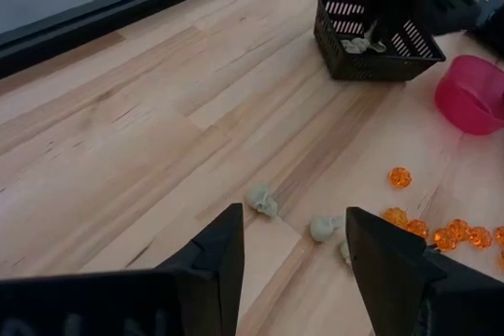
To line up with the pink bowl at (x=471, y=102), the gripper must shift right.
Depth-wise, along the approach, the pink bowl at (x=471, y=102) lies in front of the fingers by 29.5 cm.
